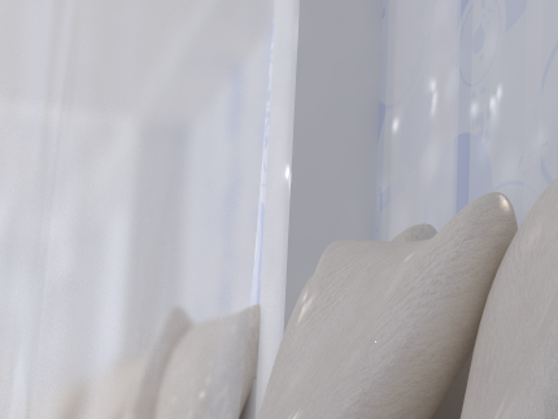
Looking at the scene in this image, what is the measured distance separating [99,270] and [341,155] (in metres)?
0.60

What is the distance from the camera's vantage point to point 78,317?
2.44m

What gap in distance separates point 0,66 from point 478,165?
41.9 inches

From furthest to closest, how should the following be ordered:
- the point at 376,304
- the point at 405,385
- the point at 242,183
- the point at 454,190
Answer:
the point at 242,183, the point at 454,190, the point at 376,304, the point at 405,385

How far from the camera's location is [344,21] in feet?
8.78

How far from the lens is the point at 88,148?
8.21ft

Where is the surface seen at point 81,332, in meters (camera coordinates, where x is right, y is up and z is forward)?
(-0.42, -0.26, 2.43)

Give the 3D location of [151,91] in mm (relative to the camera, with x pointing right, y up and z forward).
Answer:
(-286, 262, 2575)

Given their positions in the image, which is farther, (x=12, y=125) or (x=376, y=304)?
(x=12, y=125)

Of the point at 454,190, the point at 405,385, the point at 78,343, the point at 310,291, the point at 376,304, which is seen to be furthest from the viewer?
the point at 78,343

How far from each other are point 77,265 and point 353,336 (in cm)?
107

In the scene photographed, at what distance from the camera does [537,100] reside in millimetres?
1943

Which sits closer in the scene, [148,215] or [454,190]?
[454,190]

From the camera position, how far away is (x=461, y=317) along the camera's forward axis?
1408mm

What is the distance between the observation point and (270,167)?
2730 millimetres

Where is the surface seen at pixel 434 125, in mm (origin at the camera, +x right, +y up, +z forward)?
(309, 167, 2343)

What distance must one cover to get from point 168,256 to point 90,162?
0.87 ft

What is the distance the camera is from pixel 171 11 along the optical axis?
8.65 ft

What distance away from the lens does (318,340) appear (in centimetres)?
168

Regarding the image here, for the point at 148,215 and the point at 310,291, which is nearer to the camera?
the point at 310,291

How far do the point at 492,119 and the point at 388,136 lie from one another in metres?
0.50

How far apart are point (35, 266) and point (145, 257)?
24 cm

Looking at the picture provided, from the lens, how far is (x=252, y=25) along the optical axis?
268 centimetres
